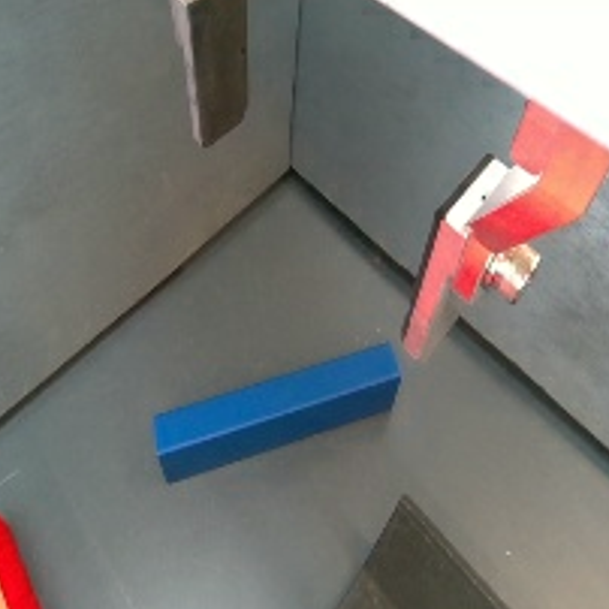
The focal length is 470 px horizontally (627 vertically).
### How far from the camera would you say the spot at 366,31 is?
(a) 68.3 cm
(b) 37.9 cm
b

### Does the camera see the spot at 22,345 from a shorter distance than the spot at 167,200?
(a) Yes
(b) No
a

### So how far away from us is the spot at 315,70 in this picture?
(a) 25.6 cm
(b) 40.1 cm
b

